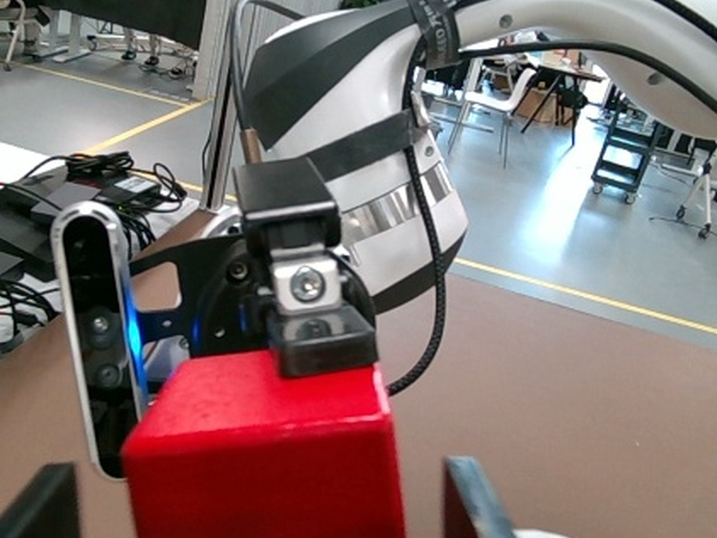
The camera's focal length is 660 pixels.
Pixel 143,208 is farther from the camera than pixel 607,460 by 33.2 centimetres.
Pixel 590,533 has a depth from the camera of 77.9 centimetres.
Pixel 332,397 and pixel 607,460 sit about 86.4 centimetres from each other.
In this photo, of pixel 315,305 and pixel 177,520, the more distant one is pixel 315,305.
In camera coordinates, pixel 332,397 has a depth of 15.2 centimetres.
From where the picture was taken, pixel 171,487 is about 14.1 centimetres away.
